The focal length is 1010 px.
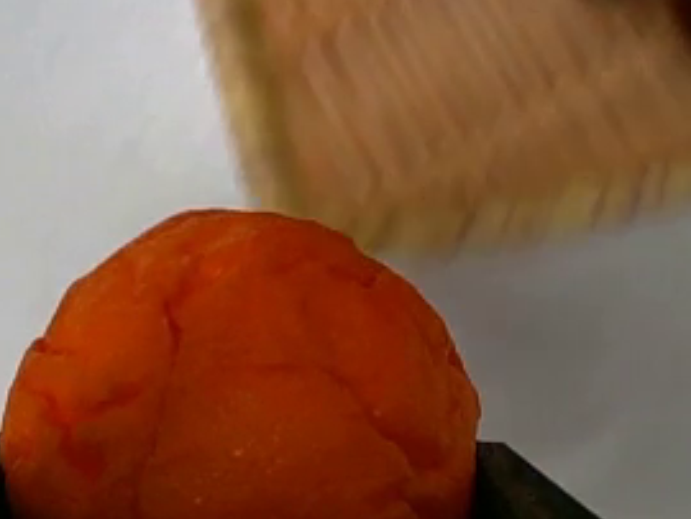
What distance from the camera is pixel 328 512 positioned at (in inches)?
4.12

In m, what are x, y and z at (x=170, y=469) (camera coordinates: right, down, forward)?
(-0.019, 0.022, 0.105)

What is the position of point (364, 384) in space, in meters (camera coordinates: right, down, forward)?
(0.002, 0.014, 0.111)

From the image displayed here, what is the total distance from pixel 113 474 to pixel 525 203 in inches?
4.68

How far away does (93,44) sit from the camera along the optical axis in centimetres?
24.7

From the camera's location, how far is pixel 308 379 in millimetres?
109

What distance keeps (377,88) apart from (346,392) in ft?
0.361

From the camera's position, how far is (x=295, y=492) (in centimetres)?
10.4

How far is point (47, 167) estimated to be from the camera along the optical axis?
257 millimetres

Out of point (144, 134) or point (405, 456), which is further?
point (144, 134)

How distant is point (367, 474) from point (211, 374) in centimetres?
2.0

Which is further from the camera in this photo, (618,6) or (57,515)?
(618,6)

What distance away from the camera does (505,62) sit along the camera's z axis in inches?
8.13

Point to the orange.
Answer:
(244, 456)

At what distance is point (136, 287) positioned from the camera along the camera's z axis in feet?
0.380

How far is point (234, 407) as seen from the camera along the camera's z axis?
0.106 meters

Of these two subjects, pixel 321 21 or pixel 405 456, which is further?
pixel 321 21

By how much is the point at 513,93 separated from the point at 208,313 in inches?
4.41
